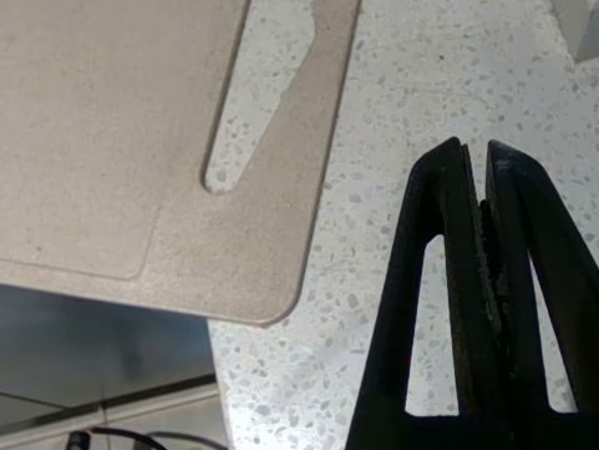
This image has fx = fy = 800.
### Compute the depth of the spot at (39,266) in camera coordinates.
Roughly 335 millimetres.

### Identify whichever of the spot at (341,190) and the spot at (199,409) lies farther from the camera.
The spot at (199,409).

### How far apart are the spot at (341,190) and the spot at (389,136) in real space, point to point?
Roughly 31 millimetres.

